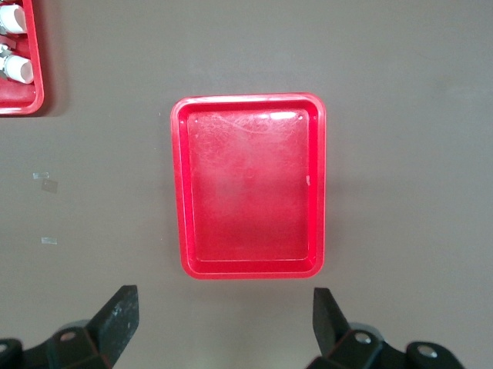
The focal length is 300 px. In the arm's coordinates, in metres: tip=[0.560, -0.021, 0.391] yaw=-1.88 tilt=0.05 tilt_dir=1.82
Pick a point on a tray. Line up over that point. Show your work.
Tray: at (251, 185)
Where the gripper would land: (250, 186)
Offset right in the image ≈ 0.003 m
Offset up in the image ≈ 0.002 m
Image right, in the arm's axes = (cos(yaw), sin(yaw)) = (cos(-1.88), sin(-1.88)) = (-0.304, -0.953)
Image up, in the arm's axes = (-sin(yaw), cos(yaw)) = (0.953, -0.304)
Move = offset right * image right + offset up * image up = 0.003 * (-0.304, -0.953) + 0.002 * (0.953, -0.304) = (0.001, -0.003) m
New position = tip + move = (0.560, -0.021) + (0.001, -0.003) = (0.561, -0.024) m
Length of the move = sqrt(0.001^2 + (-0.003)^2) = 0.003 m
Lined up already (within 0.02 m)? 0.003 < 0.02, so yes
